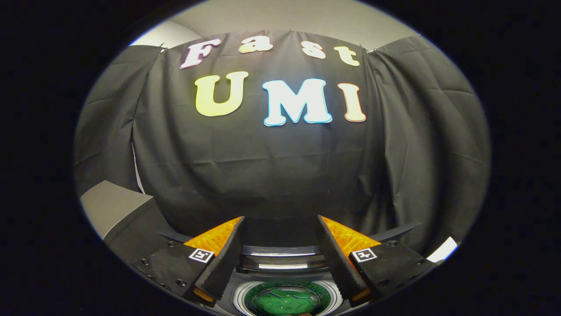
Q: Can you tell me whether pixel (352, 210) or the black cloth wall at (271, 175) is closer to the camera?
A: The black cloth wall at (271, 175).
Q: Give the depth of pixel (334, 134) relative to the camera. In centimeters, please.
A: 75.1 cm.
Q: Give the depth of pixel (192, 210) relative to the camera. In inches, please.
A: 29.1 in.
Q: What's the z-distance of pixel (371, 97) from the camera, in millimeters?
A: 755 mm.
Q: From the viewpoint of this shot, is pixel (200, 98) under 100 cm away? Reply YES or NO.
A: YES.
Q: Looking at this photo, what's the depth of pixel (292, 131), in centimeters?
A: 72.7 cm.
